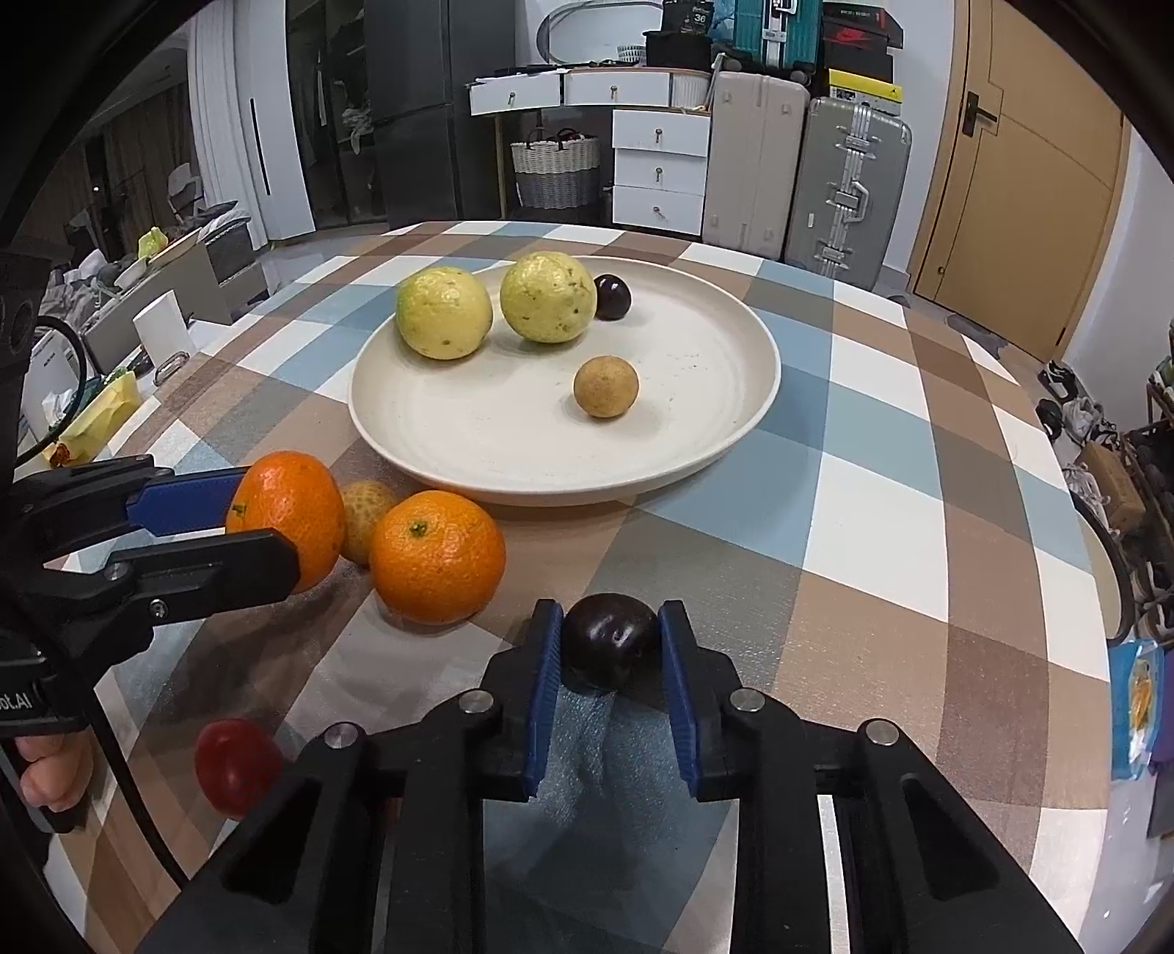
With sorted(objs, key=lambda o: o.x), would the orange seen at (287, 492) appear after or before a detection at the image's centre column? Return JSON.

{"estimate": "before"}

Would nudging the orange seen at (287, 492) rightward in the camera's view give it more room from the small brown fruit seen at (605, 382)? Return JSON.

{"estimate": "no"}

